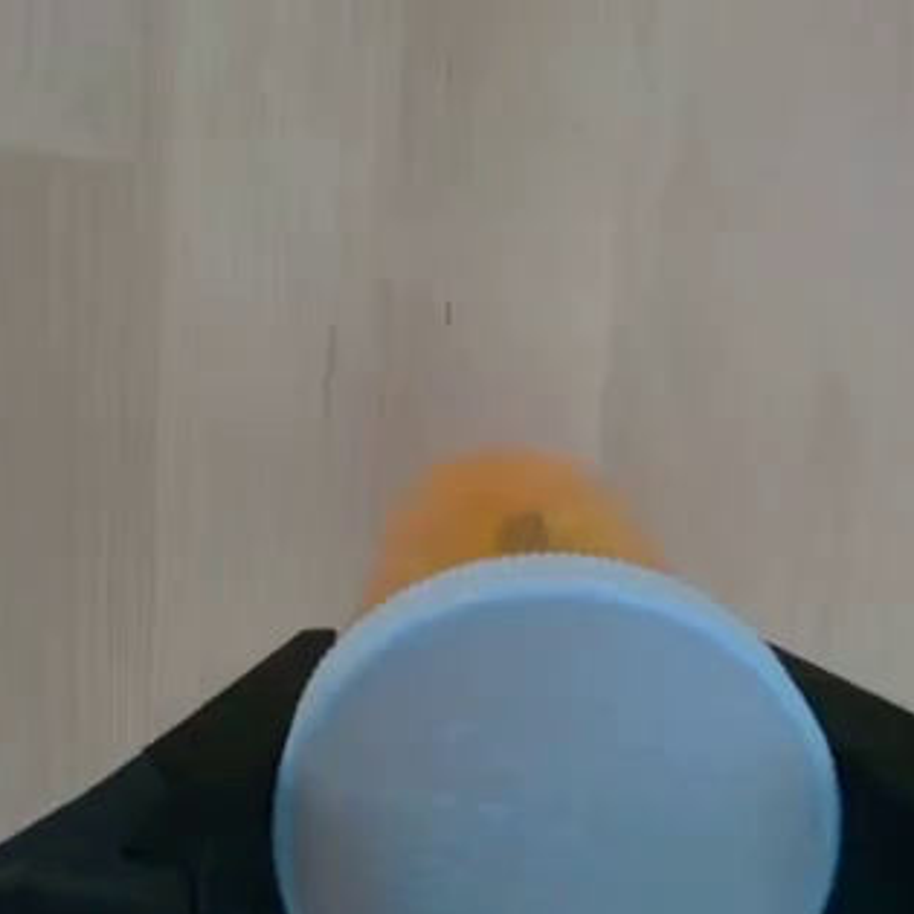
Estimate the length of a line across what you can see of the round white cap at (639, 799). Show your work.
Actual span ≈ 4.2 cm
Endpoints: (277, 799), (837, 799)
Apparent span = 837 − 277 = 560 px
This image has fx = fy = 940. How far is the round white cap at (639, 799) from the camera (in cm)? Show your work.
Distance from the camera = focal length × actual span / apparent span = 940 × 4.2 / 560 = 7.0 cm
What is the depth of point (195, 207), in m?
0.191
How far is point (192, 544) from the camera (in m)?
0.201
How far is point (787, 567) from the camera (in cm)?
20.3
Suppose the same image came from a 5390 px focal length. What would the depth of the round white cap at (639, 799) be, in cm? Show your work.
Distance from the camera = focal length × actual span / apparent span = 5390 × 4.2 / 560 = 40.4 cm
